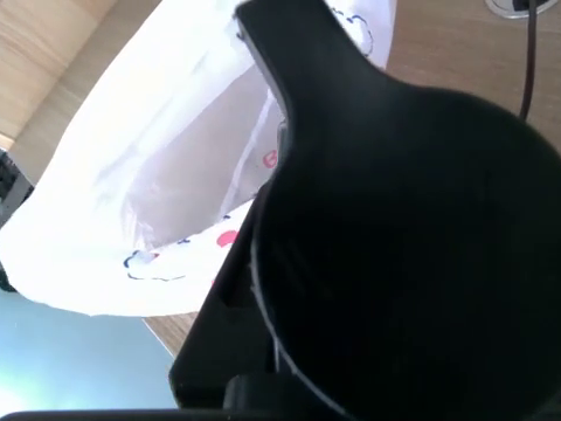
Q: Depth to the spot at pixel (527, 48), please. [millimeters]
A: Looks like 282 millimeters.
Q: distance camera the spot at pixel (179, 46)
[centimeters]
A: Maybe 30.7 centimeters.
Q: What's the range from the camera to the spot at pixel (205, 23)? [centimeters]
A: Looks like 30.4 centimeters.
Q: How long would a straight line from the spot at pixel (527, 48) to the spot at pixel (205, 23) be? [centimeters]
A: Roughly 25.5 centimeters.
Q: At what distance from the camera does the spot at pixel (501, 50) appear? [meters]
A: Around 0.291 meters.
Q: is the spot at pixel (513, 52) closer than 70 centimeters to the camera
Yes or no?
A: yes
